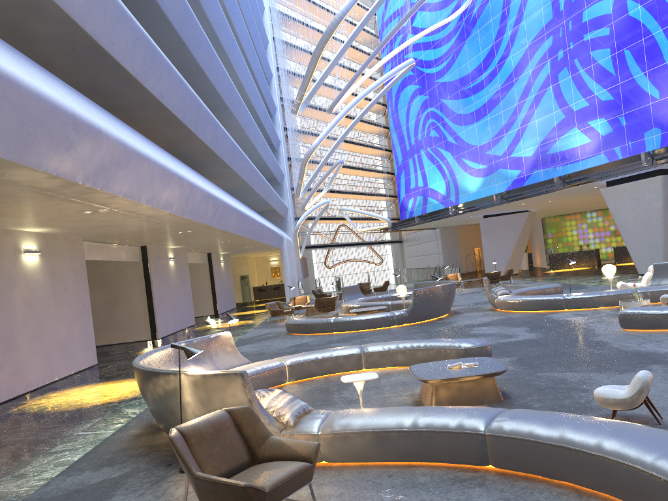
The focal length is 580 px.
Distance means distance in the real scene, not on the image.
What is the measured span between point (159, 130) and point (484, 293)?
14667 millimetres

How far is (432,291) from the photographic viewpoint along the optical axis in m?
16.4

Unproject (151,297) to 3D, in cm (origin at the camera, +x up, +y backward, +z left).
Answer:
(-97, -2096, 661)

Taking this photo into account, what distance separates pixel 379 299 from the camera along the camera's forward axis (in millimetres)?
24563

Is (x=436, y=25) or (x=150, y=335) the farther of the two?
(x=436, y=25)

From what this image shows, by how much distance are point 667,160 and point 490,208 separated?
13.9 metres

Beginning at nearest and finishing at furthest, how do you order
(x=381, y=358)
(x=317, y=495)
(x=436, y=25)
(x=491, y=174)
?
(x=317, y=495) → (x=381, y=358) → (x=436, y=25) → (x=491, y=174)

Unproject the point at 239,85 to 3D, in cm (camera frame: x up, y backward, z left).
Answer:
(956, -2996, 489)

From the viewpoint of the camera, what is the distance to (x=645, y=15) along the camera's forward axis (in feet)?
73.8

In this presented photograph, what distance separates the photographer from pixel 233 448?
4729 mm

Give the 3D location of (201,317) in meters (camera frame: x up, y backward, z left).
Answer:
(-2.55, -31.25, 7.14)

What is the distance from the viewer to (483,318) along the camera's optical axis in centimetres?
1566

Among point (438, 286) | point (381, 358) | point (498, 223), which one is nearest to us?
point (381, 358)

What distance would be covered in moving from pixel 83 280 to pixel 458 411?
41.9ft

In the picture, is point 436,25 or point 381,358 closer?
point 381,358

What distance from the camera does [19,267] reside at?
40.4 ft

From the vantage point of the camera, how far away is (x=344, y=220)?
56.6 m

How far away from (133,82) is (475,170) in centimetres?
2557

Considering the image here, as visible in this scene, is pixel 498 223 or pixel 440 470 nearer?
pixel 440 470

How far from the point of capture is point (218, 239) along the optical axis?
73.0ft

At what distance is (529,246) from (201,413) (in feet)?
196

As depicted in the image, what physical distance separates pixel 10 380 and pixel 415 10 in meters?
22.1

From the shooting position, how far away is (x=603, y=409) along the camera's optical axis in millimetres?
6196
